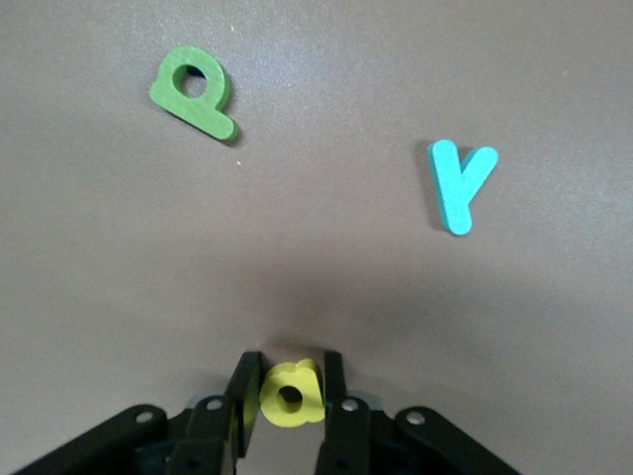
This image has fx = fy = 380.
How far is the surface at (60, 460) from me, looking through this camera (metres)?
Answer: 0.094 m
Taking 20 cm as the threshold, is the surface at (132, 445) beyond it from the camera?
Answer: no
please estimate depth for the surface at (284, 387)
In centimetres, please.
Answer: 15.6 cm
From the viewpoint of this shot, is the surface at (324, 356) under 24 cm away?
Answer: yes
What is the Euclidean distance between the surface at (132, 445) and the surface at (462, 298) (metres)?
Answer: 0.122 m
